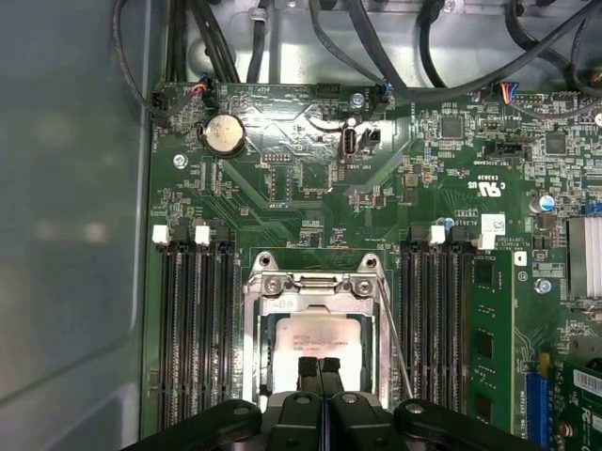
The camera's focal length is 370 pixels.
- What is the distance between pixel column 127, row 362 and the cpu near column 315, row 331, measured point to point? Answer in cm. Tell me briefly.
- 9.4 centimetres
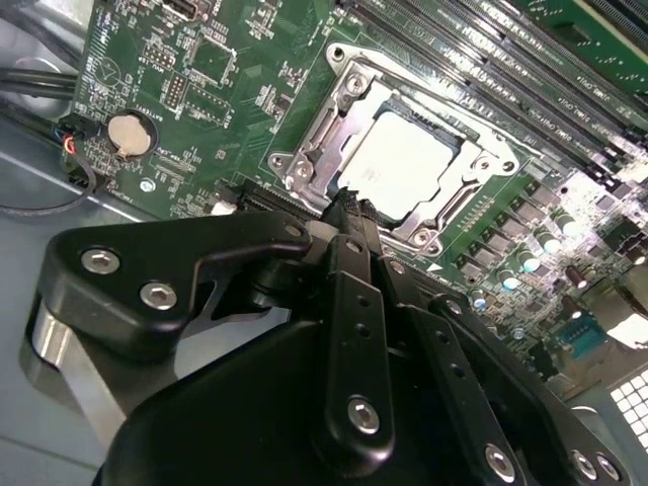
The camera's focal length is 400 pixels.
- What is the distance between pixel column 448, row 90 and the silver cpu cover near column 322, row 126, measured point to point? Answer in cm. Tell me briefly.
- 5.6 centimetres
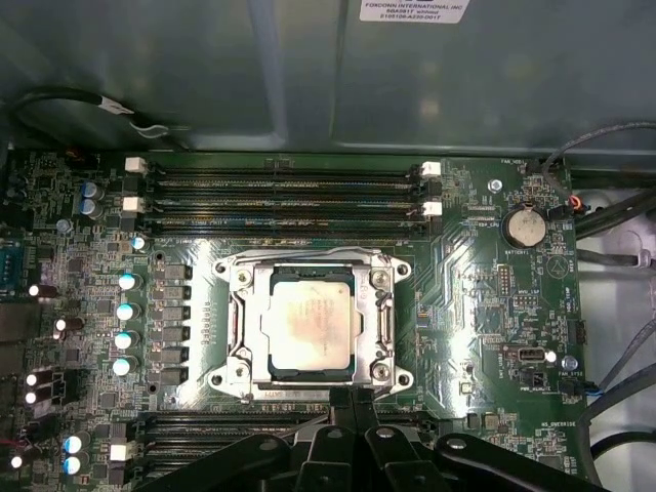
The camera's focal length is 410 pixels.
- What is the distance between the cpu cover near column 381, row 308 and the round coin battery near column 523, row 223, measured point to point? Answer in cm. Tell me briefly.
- 8.7 centimetres
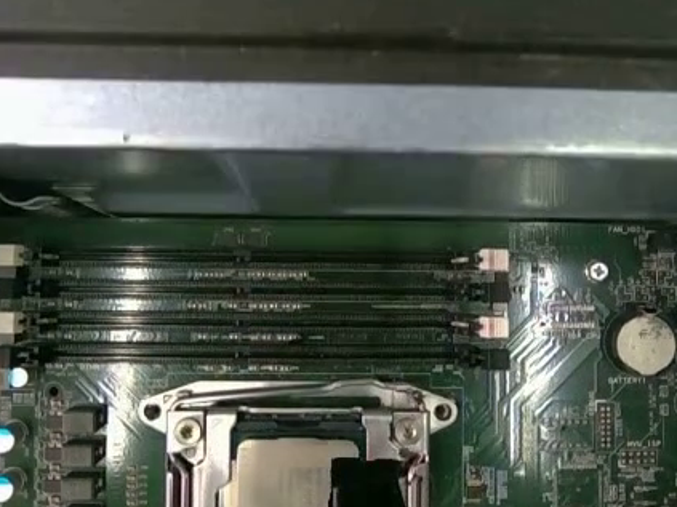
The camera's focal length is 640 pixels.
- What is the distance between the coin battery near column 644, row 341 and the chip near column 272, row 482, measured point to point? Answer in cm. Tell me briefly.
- 12.8 centimetres
